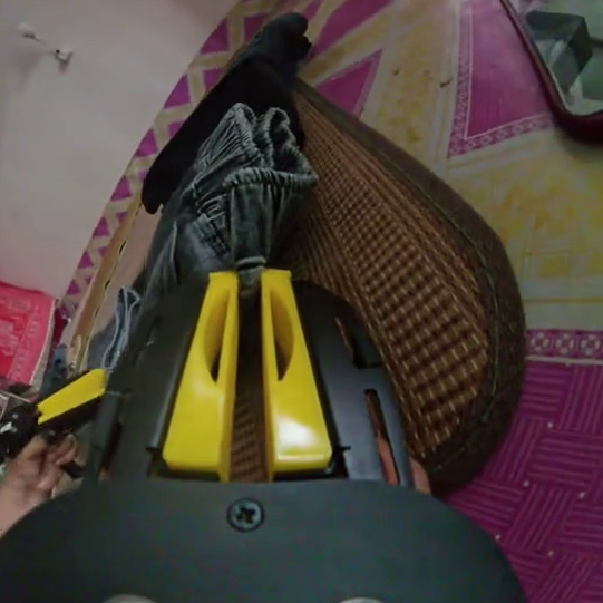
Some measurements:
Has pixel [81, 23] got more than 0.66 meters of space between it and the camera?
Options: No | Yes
Yes
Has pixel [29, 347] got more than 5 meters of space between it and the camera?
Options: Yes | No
No
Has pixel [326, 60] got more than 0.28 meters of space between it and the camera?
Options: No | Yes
Yes
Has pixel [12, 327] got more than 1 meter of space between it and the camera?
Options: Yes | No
Yes
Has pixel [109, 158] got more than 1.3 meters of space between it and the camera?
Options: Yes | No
Yes
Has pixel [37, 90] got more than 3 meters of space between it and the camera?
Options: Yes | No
No
